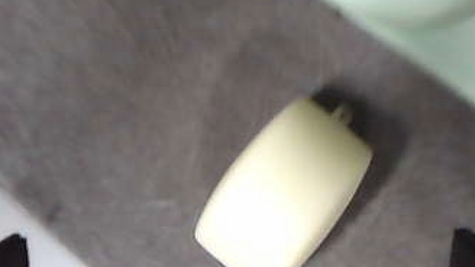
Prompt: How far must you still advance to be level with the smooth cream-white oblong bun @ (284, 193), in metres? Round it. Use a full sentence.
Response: The forward distance from the fingertips along the approach axis to the smooth cream-white oblong bun @ (284, 193) is 0.07 m.

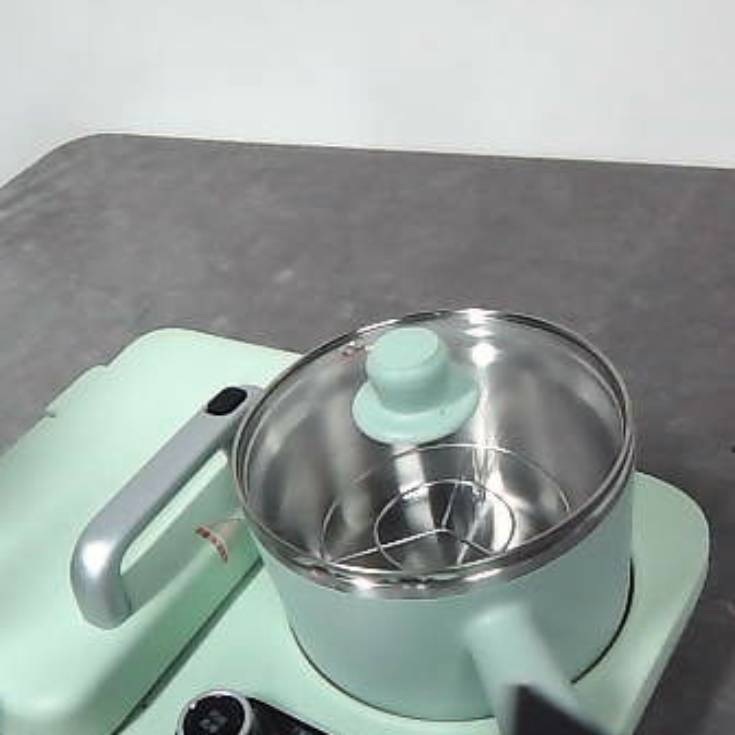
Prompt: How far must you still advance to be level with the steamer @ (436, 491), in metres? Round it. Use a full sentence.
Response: The forward distance from the fingertips along the approach axis to the steamer @ (436, 491) is 0.28 m.

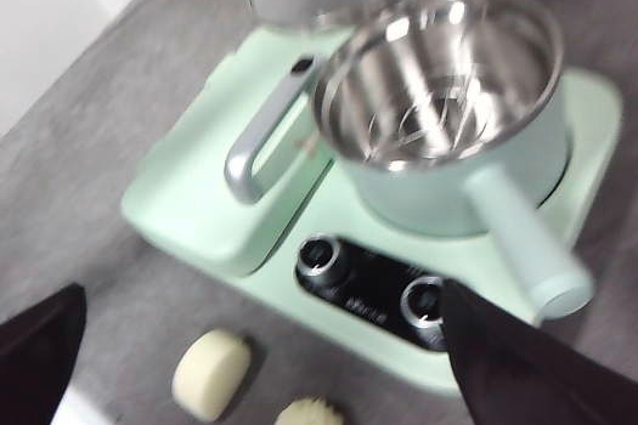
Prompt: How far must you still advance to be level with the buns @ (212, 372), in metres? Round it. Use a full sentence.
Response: The forward distance from the fingertips along the approach axis to the buns @ (212, 372) is 0.22 m.

